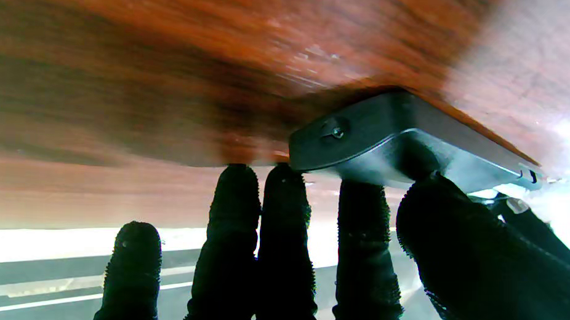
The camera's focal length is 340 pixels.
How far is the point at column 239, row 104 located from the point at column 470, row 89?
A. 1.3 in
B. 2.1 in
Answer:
B.
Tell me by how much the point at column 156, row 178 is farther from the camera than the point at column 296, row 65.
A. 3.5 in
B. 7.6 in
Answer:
A.
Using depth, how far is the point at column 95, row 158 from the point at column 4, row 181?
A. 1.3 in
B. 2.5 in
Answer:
B.
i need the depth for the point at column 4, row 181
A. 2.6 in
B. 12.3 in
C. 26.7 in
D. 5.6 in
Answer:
D.
